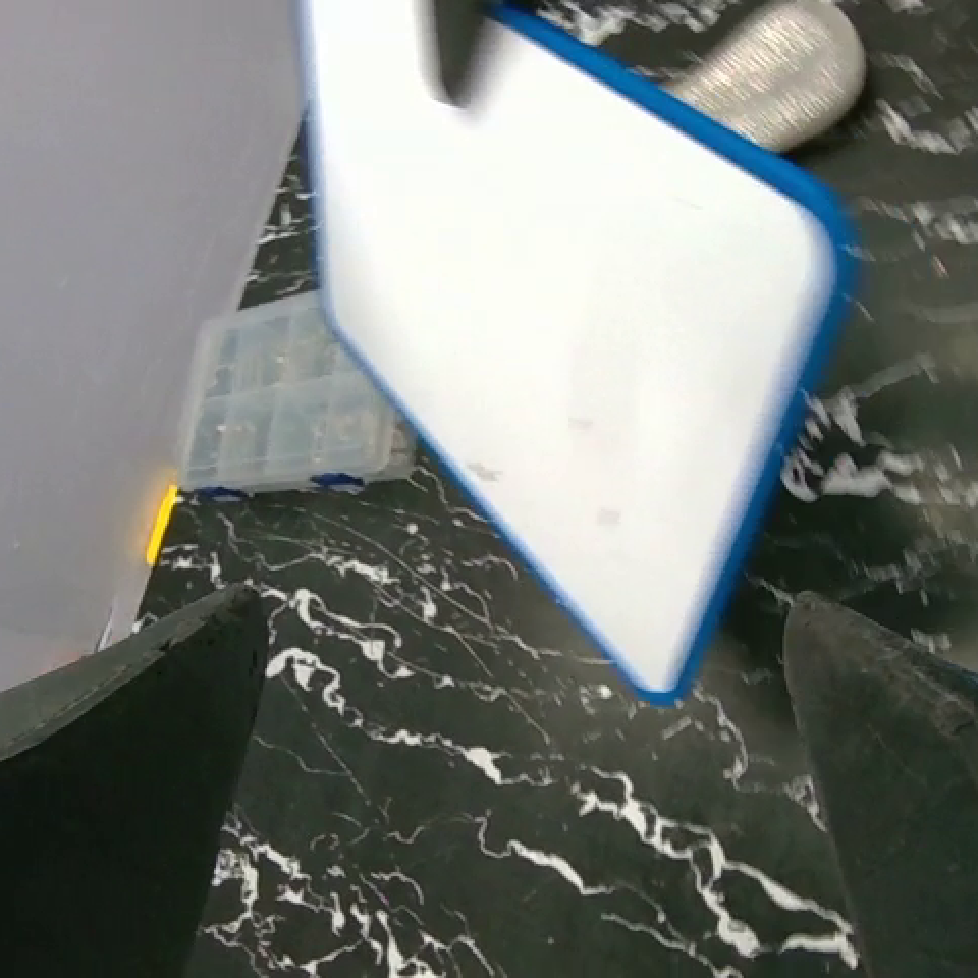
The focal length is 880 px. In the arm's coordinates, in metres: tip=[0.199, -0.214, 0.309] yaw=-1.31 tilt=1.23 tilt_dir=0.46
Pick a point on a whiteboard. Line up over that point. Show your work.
Whiteboard: pixel (585, 263)
Going straight down, the gripper lands at: (864, 705)
Offset right in the picture ≈ -0.030 m
Offset up in the picture ≈ 0.123 m
Picture right, in the arm's axes = (cos(yaw), sin(yaw)) = (cos(-1.31), sin(-1.31)) = (0.258, -0.966)
Picture up, in the arm's axes = (-sin(yaw), cos(yaw)) = (0.966, 0.258)
Move = offset right × picture right + offset up × picture up = -0.030 × (0.258, -0.966) + 0.123 × (0.966, 0.258) = (0.111, 0.061) m
Target = tip + move = (0.199, -0.214) + (0.111, 0.061) = (0.310, -0.153) m
Distance to move = √(0.111² + 0.061²) = 0.127 m
Lined up already (within 0.02 m)? 0.127 ≥ 0.02, so no
